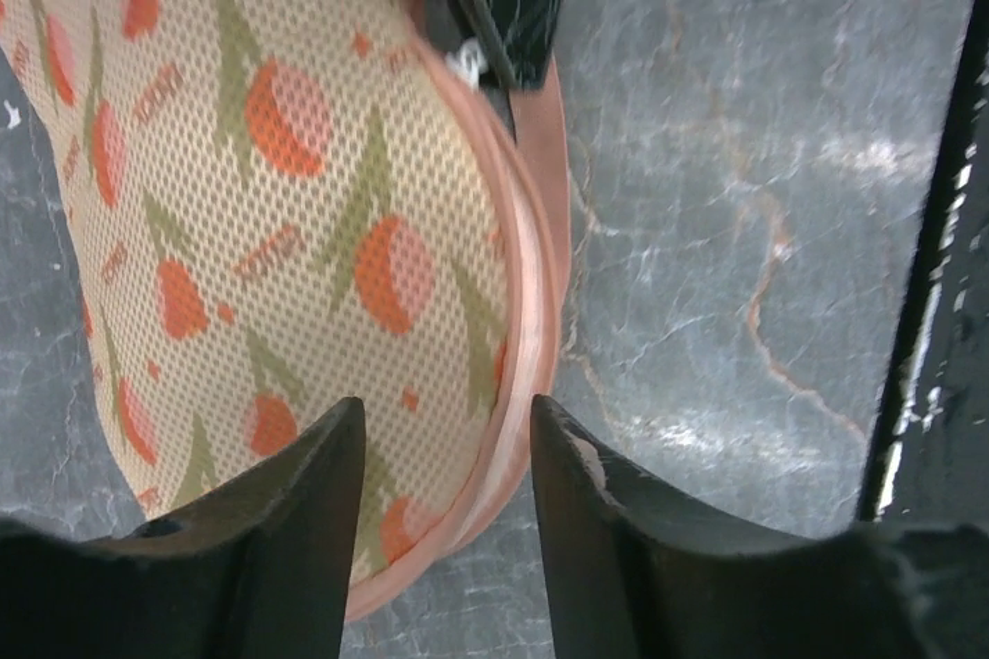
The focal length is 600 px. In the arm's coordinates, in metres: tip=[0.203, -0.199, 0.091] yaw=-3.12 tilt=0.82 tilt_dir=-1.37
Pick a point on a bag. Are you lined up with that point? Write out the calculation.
Bag: pixel (319, 229)
Where the gripper would land if lowered vertically: (452, 402)
Error right in the picture ≈ -0.033 m
Error up in the picture ≈ 0.046 m
Picture right, in the arm's axes = (cos(yaw), sin(yaw)) = (cos(-3.12), sin(-3.12)) = (-1.000, -0.022)
Picture up, in the arm's axes = (-sin(yaw), cos(yaw)) = (0.022, -1.000)
Move = error right * picture right + error up * picture up = -0.033 * (-1.000, -0.022) + 0.046 * (0.022, -1.000) = (0.034, -0.045) m
Target = tip + move = (0.203, -0.199) + (0.034, -0.045) = (0.237, -0.244) m
Distance to move = sqrt(0.034^2 + (-0.045)^2) = 0.056 m
Lined up (within 0.02 m)? 0.056 >= 0.02, so no
